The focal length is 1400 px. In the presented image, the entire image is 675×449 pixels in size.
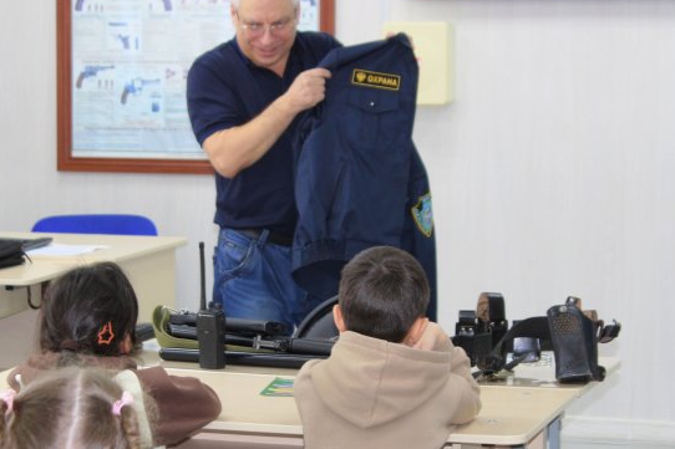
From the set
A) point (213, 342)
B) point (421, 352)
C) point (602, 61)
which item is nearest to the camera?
point (421, 352)

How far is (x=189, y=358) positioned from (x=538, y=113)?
2.57m

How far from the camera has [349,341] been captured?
2.56 m

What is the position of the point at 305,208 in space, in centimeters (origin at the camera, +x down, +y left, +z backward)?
(-4, 8, -373)

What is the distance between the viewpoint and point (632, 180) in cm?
550

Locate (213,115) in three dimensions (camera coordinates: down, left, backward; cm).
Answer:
(-30, 34, -381)

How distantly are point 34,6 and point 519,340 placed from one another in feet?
11.7

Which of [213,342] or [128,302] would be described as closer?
[128,302]

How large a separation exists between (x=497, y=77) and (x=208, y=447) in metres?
2.73

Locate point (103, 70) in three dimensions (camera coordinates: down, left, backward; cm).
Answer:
(-66, 101, -601)

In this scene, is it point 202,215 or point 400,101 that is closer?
point 400,101

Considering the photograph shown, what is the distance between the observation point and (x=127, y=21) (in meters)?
5.96

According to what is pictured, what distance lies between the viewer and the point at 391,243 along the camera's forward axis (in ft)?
12.6

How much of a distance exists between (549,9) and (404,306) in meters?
3.16

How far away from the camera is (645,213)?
18.0 ft

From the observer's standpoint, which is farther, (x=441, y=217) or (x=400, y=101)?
(x=441, y=217)

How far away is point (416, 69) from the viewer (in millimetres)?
3933

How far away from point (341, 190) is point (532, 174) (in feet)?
6.44

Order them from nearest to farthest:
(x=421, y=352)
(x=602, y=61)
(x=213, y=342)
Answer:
(x=421, y=352) < (x=213, y=342) < (x=602, y=61)

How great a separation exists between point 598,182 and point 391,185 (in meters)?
1.89

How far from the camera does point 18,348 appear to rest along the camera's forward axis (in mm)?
4619

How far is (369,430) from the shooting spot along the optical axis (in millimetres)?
2540

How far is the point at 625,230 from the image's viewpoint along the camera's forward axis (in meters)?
5.53
